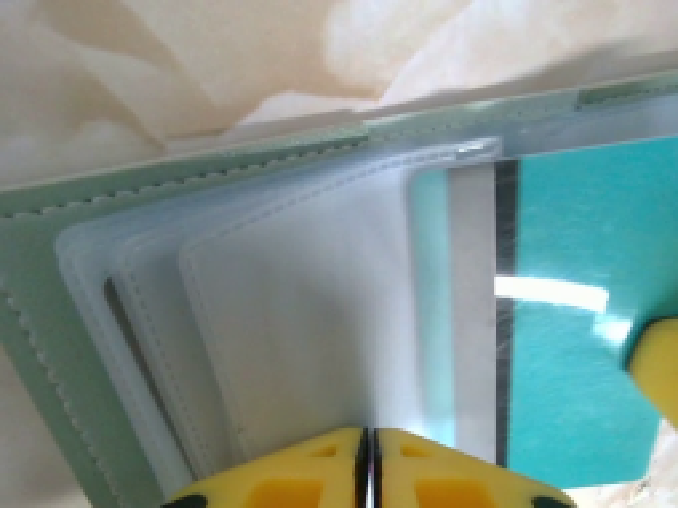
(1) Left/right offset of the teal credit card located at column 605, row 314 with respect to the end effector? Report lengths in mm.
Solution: right: 48
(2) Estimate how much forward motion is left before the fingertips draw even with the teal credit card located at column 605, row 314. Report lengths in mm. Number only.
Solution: 11
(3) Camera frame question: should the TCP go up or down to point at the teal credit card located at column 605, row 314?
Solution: up
